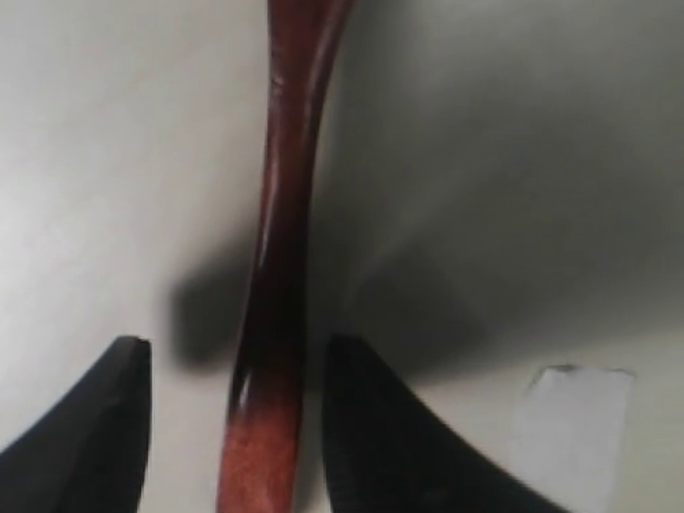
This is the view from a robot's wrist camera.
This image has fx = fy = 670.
is it lined up with the small white label located at (569, 421) within 0.026 m or not
A. No B. Yes
Answer: A. No
